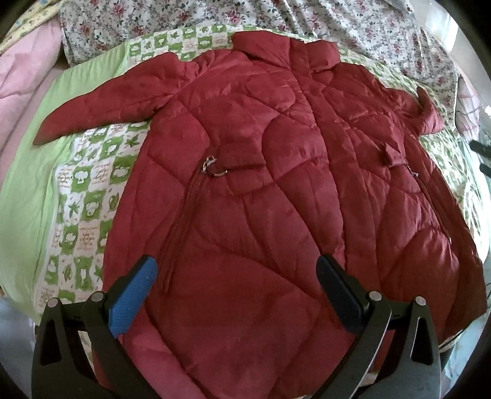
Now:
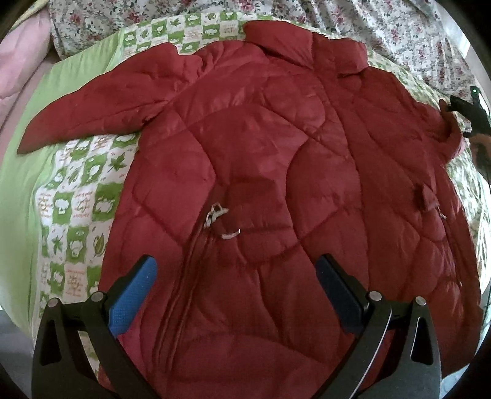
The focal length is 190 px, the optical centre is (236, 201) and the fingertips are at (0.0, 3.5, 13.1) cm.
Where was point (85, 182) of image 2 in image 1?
[103, 157]
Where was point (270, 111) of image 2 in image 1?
[249, 97]
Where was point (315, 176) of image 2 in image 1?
[285, 139]
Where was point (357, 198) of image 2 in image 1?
[323, 154]
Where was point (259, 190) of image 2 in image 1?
[241, 145]
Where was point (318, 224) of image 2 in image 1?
[290, 170]
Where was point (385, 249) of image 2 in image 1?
[354, 193]
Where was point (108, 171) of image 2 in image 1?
[124, 147]
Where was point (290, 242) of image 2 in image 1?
[267, 181]
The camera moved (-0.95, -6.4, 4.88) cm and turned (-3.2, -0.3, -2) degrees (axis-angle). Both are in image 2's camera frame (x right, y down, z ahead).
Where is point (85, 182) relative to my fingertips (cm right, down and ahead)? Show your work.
Same point in image 1: (103, 157)
Lens distortion: too large to triangulate
Estimated depth ~ 18.5 cm
Right of the camera ~ -19.4 cm
Down from the camera ~ -2.4 cm
Offset = (right, down, depth) - fingertips = (-19.4, -2.4, 18.5) - (0.0, 3.5, 13.1) = (-19.4, -5.9, 5.4) cm
Between the fingers? no
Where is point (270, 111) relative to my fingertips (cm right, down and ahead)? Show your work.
Same point in image 1: (249, 97)
Lens distortion: too large to triangulate
Estimated depth ~ 18.3 cm
Right of the camera ~ 3.5 cm
Down from the camera ~ -9.5 cm
Offset = (right, down, depth) - fingertips = (3.5, -9.5, 18.3) - (0.0, 3.5, 13.1) = (3.5, -13.0, 5.2) cm
Between the fingers? no
